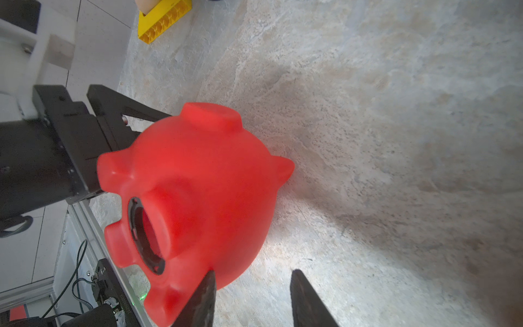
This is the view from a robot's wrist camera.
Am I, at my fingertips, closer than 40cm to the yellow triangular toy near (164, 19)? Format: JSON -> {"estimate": true}
